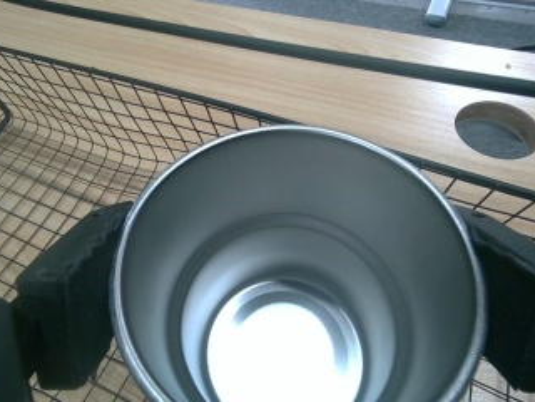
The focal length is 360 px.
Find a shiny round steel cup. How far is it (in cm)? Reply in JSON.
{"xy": [298, 293], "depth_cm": 11.7}
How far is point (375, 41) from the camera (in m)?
0.29
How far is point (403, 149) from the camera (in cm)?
23.0
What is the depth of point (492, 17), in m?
1.33
